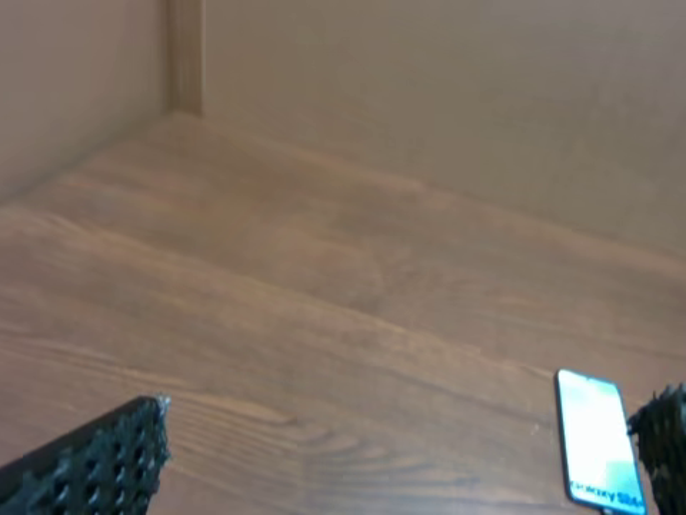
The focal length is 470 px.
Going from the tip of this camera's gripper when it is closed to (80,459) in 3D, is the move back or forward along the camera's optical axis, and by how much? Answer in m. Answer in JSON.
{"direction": "back", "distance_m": 0.024}

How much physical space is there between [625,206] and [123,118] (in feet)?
2.90

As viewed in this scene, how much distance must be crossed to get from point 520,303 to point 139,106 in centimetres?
72.7

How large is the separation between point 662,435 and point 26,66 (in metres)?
0.78

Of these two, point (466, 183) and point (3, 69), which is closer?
point (3, 69)

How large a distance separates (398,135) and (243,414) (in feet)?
1.85

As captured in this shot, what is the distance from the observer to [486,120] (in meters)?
0.77

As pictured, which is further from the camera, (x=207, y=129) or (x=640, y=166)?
(x=207, y=129)

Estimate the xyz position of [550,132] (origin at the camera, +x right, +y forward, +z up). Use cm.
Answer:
(34.9, 74.6, 21.0)

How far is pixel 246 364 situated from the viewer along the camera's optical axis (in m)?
0.50

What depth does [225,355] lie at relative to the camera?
504mm

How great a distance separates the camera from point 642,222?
0.78m

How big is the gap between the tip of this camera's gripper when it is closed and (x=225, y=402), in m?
0.40

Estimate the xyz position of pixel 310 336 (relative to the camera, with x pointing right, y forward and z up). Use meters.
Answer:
(-0.035, 0.537, -0.091)

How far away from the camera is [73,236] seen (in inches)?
24.31

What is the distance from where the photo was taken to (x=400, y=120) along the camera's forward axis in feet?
2.67

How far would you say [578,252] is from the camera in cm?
75.0

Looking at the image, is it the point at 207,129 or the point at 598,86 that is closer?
the point at 598,86

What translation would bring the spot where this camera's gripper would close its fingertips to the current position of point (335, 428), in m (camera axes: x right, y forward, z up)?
(-0.016, 0.357, -0.132)

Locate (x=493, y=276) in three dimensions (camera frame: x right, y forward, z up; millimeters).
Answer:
(224, 670, -29)

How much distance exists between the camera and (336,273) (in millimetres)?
626

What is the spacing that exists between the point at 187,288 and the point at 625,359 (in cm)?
56.1

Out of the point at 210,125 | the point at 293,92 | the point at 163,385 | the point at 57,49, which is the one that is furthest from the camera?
the point at 210,125

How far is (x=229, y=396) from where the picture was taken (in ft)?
1.53

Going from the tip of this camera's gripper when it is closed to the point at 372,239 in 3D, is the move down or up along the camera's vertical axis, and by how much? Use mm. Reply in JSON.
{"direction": "up", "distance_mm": 61}

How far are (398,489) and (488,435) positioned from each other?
0.377 ft

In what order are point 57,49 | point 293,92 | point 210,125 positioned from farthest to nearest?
point 210,125 → point 293,92 → point 57,49
